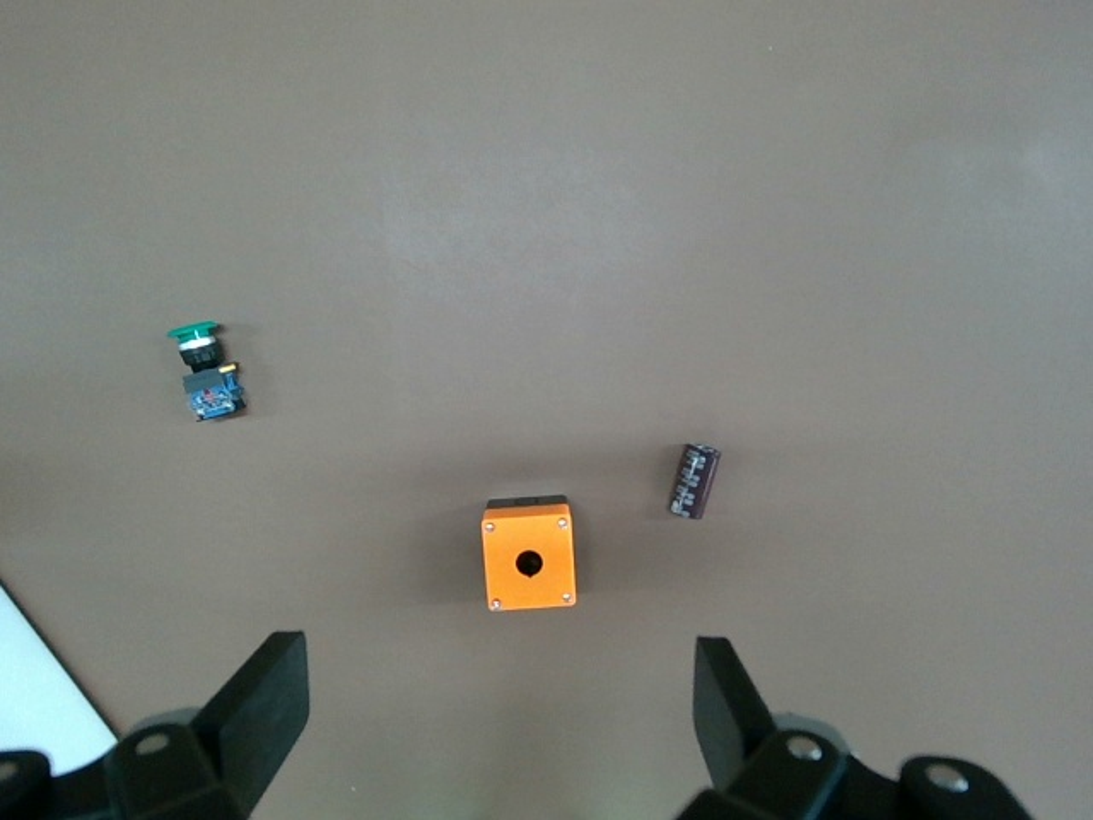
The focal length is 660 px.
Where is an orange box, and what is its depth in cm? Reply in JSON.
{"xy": [525, 530], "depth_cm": 53.3}
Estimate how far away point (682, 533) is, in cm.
60.2
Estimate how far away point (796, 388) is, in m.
0.58
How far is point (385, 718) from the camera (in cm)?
62.2
